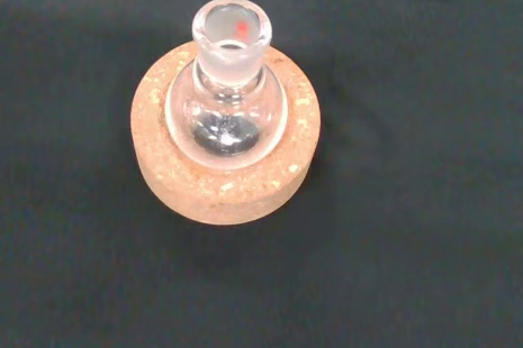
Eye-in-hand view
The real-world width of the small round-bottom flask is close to 4.4 cm.
